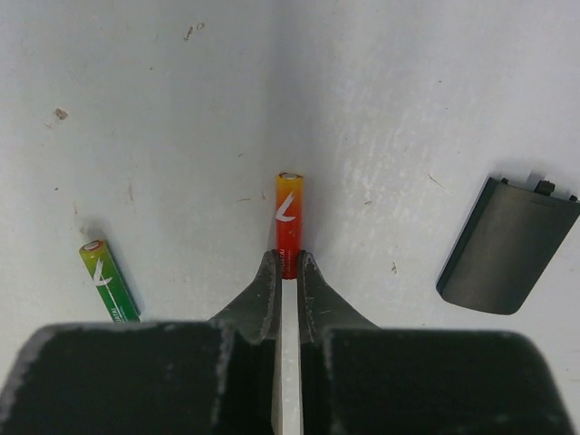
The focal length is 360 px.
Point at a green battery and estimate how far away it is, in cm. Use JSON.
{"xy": [107, 280], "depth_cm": 14.7}
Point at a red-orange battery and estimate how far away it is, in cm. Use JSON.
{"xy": [288, 183], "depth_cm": 13.1}
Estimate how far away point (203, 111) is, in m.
0.127
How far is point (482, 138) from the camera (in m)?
0.129
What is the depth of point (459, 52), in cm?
11.8
